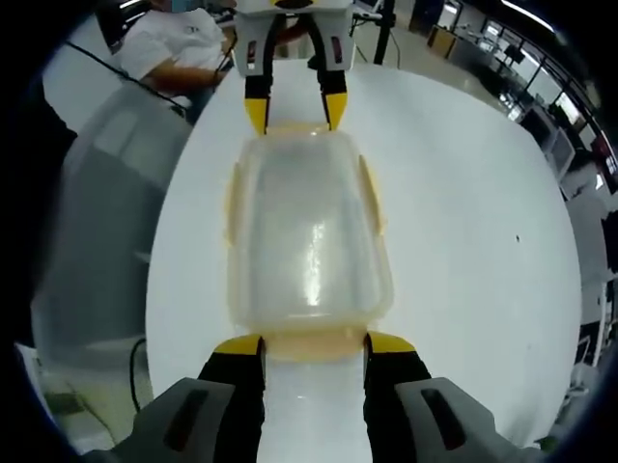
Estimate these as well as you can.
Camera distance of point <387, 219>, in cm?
23.2 cm.
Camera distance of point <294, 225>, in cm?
18.5 cm.
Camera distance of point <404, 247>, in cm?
22.0 cm.
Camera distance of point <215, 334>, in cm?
18.7 cm.
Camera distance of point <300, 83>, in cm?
33.1 cm.
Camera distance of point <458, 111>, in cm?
33.7 cm.
